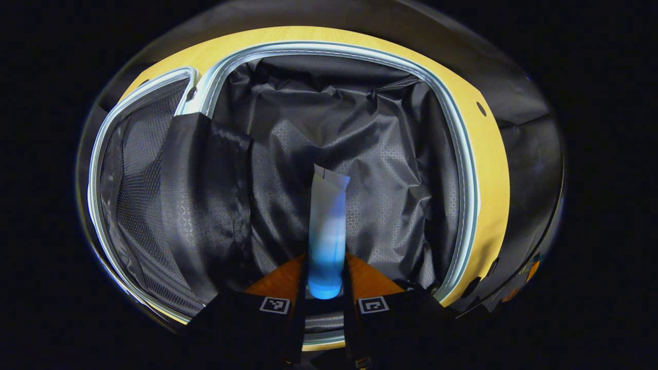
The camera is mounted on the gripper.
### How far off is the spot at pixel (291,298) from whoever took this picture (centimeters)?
Close to 6.9cm.

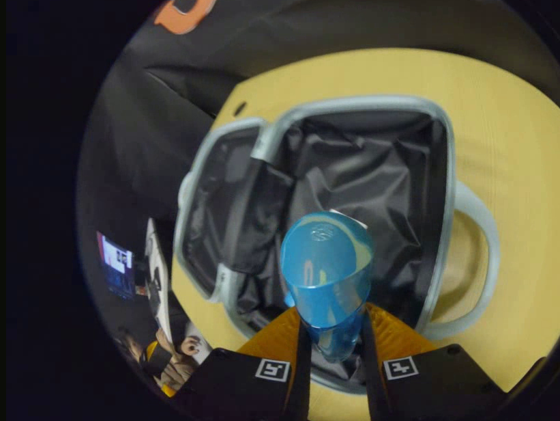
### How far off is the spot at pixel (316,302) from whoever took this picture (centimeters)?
Close to 7.9cm.

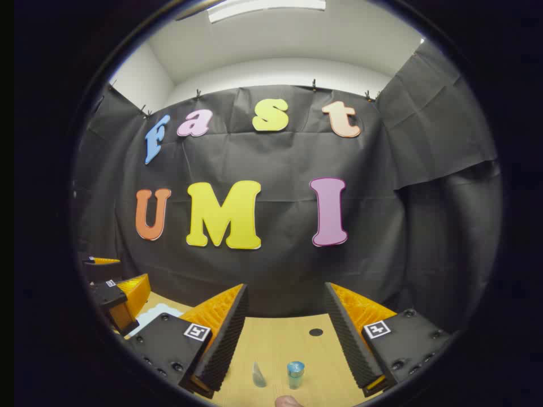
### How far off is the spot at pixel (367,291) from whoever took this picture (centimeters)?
Close to 71.8cm.

